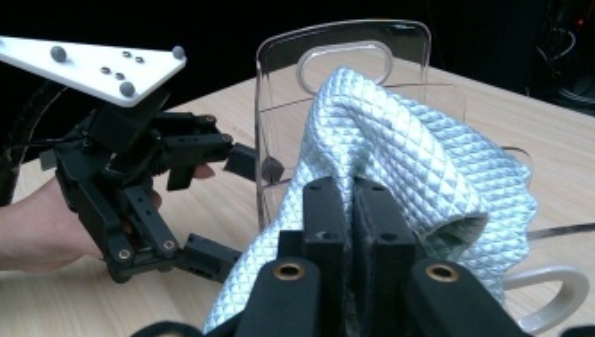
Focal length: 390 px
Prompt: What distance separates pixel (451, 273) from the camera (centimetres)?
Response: The depth is 6.8 cm.

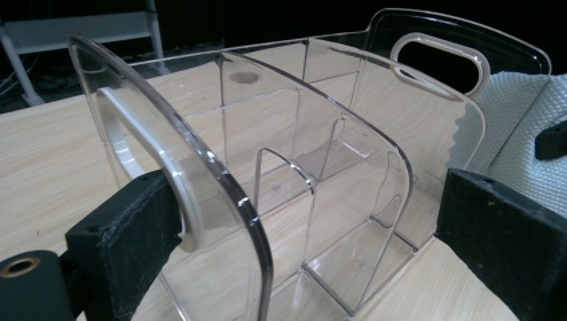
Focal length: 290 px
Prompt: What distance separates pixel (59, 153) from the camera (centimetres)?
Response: The depth is 28.6 cm.

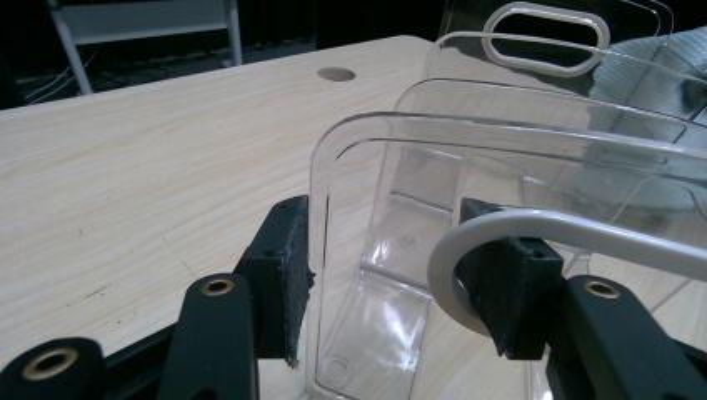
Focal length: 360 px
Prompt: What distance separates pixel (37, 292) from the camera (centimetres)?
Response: The depth is 19.3 cm.

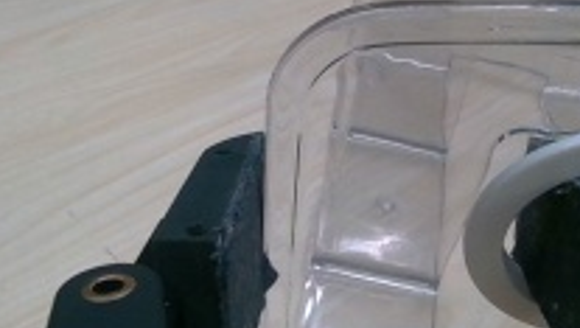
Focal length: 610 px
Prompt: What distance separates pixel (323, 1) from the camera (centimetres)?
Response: The depth is 40.5 cm.

